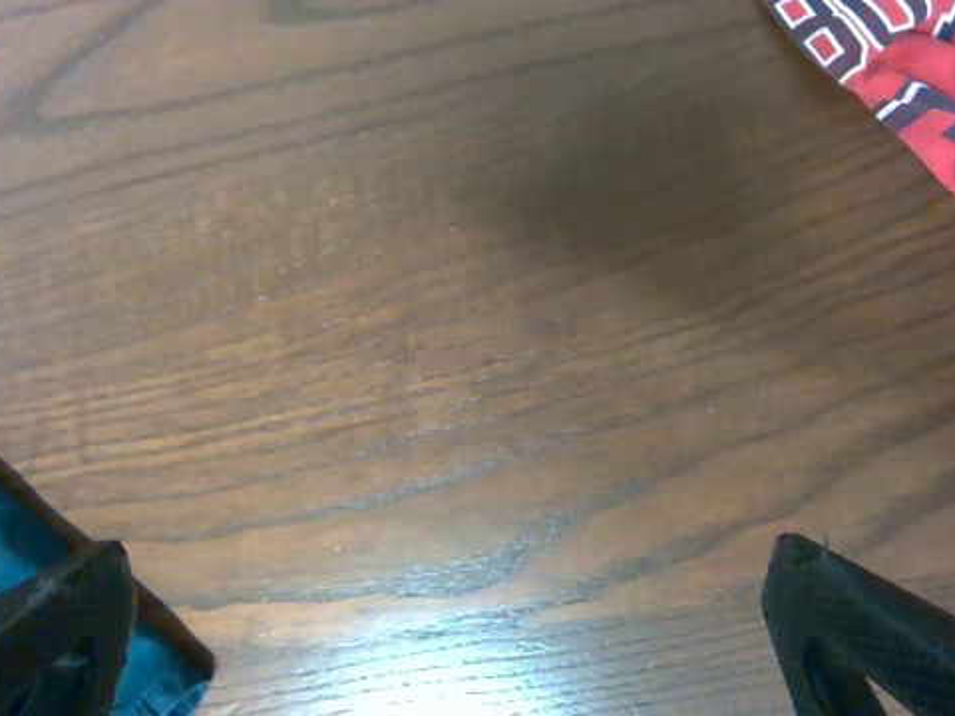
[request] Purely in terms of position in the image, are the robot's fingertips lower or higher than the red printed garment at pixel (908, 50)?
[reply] Lower.
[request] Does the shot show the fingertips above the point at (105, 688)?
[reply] Yes.
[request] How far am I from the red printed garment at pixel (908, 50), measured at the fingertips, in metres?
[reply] 0.218 m.
